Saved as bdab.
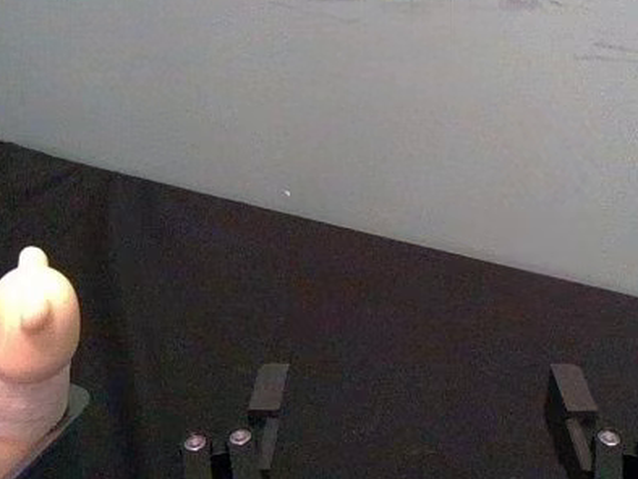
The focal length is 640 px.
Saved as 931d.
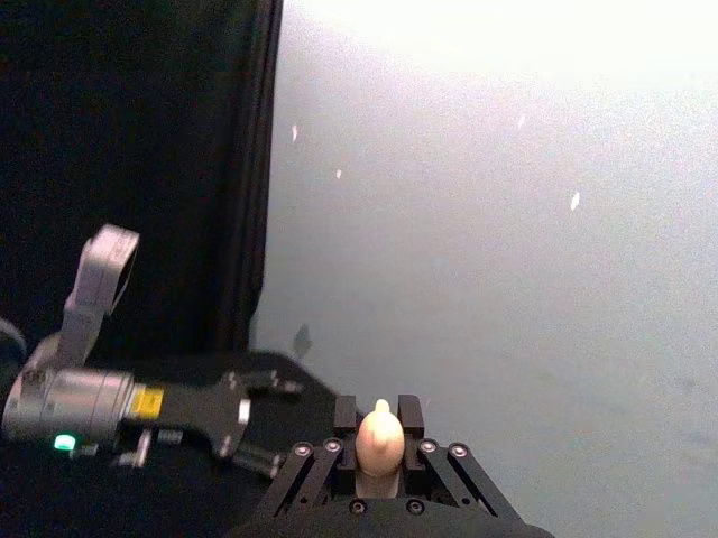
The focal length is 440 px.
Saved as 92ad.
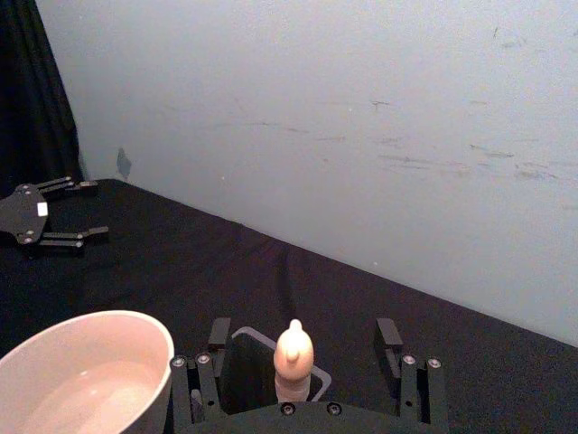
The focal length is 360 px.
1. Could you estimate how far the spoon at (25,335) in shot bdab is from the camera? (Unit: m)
0.129
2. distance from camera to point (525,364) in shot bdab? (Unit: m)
0.324
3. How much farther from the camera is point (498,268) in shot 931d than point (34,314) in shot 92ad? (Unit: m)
0.093
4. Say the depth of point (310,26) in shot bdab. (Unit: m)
0.381
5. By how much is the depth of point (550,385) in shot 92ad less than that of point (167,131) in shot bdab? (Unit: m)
0.160
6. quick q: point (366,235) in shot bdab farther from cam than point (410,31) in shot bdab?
yes
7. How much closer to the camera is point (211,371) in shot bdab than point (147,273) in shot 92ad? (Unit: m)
0.158
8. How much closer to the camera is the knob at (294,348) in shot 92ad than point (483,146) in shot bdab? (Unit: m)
0.232
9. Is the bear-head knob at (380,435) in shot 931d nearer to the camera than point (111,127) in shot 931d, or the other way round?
bear-head knob at (380,435) in shot 931d
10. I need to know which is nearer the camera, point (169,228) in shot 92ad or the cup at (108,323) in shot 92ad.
cup at (108,323) in shot 92ad
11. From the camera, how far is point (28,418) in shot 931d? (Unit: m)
0.309
